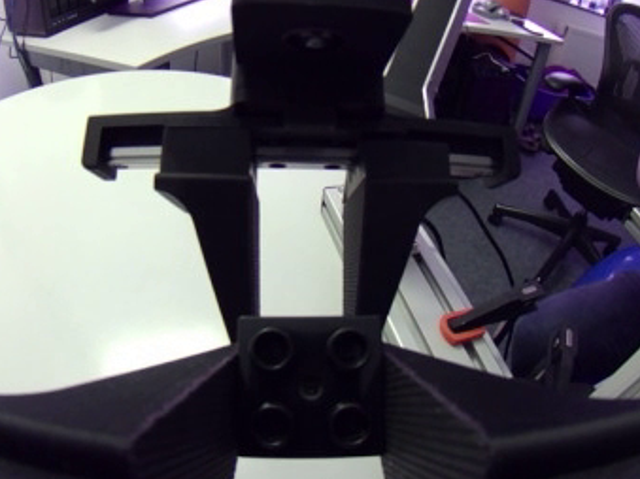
Query: Can you tell how far pixel (261,361) is from the camera?
Result: 9.1 cm
Query: Can you tell how far the black brick at (310,383) is from the camera?
Result: 9.1 cm
Query: Can you tell how far pixel (25,340) is from the camera?
Result: 33.7 cm
Query: Can you tell how far pixel (395,10) is from the camera?
Result: 8.5 cm
Query: Can you tell how far pixel (599,214) is from the camera?
Result: 111.4 cm
Query: Can you tell how far pixel (627,57) is from the camera?
Result: 113.9 cm
